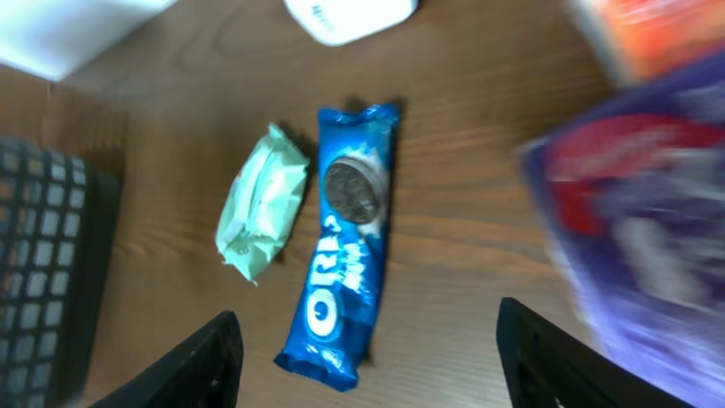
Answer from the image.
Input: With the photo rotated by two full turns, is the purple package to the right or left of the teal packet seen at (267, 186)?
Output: right
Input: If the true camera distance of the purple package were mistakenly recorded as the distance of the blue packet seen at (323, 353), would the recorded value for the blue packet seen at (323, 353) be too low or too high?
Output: too low
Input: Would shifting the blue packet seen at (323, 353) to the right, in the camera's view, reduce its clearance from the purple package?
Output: yes
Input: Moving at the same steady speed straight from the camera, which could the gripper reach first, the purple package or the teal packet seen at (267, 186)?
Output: the purple package
